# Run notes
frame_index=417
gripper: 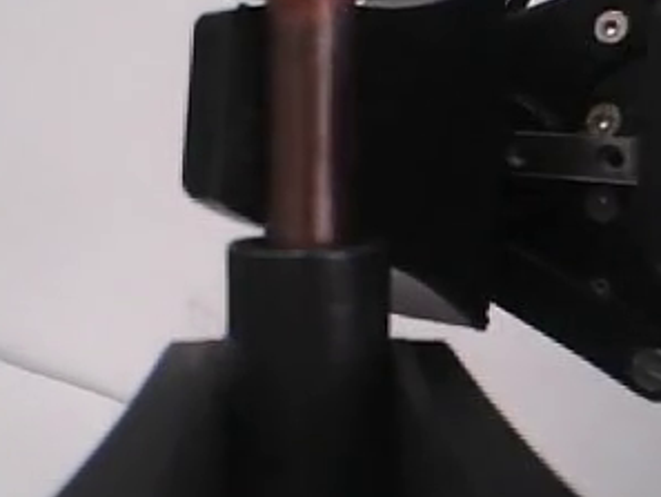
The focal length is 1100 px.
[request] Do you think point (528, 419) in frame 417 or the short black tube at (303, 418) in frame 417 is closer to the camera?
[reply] the short black tube at (303, 418) in frame 417
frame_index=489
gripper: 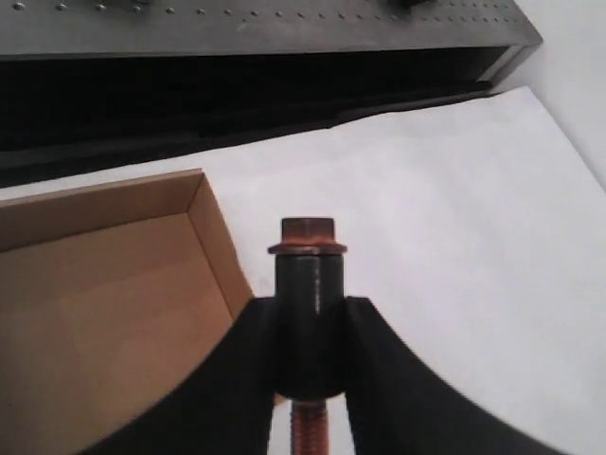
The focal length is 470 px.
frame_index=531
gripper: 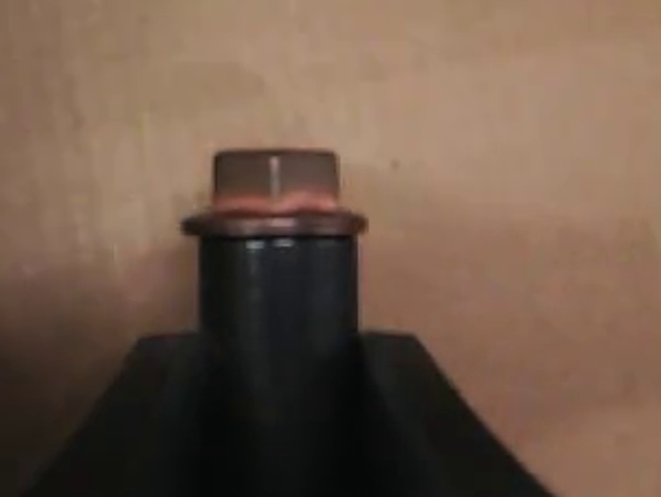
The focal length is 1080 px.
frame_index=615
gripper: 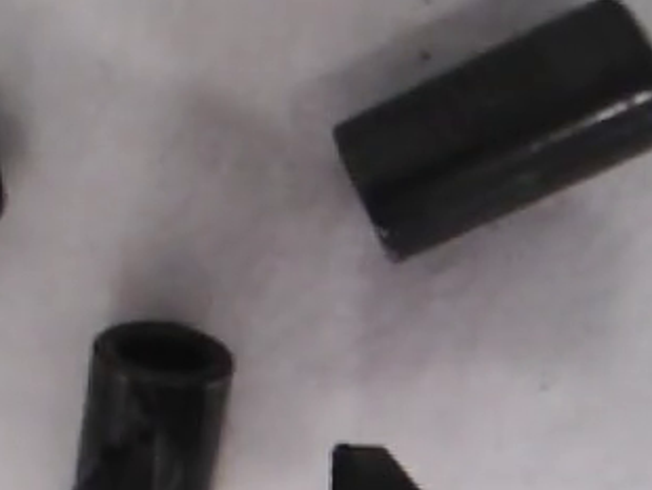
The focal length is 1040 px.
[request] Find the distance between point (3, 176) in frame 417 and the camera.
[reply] approx. 785 mm
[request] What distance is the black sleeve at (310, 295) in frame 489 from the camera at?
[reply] approx. 109 mm
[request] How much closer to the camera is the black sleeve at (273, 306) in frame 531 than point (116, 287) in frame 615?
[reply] 23 mm
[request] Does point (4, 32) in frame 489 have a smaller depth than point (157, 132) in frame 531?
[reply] no
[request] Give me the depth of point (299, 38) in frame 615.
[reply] approx. 126 mm
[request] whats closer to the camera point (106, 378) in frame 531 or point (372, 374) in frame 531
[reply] point (372, 374) in frame 531
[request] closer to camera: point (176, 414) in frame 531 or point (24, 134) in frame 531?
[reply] point (176, 414) in frame 531
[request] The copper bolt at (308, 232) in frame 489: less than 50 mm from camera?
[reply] no
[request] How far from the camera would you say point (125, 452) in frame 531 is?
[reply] approx. 91 mm
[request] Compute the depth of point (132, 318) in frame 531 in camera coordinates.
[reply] approx. 140 mm
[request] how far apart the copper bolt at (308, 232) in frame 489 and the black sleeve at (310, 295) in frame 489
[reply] approx. 15 mm
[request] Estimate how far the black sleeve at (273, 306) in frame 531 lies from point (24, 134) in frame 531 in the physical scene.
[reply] approx. 48 mm
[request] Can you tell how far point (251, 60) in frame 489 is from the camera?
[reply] approx. 367 mm
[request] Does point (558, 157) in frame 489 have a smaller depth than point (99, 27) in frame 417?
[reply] yes
